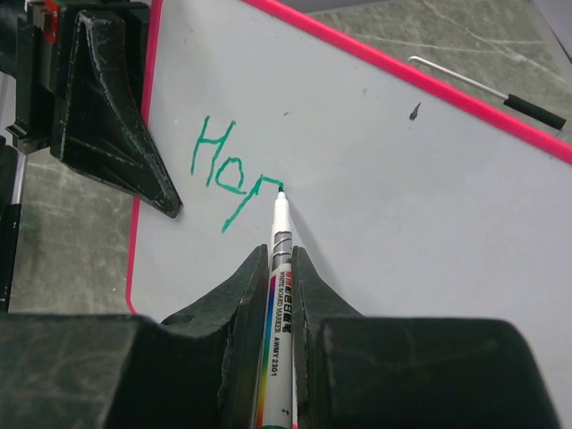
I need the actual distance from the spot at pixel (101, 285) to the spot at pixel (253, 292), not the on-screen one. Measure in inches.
around 13.8 in

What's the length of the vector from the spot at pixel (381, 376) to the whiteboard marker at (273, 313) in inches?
around 3.5 in

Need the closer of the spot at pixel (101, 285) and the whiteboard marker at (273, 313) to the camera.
the whiteboard marker at (273, 313)

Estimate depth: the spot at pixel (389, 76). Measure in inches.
around 6.0 in

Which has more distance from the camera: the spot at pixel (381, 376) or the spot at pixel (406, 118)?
the spot at pixel (406, 118)

